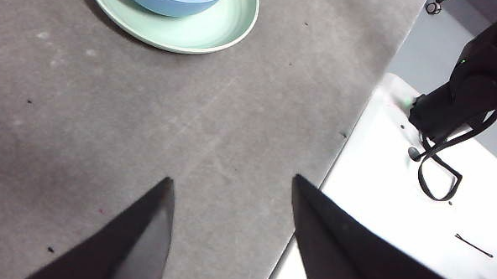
[request] Lateral offset, tool tip to the green plate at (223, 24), in metres?
[reply] 0.014 to the left
[request] 0.14 metres forward along the gripper axis — would that still leave it short of the green plate? Yes or no?
[reply] yes
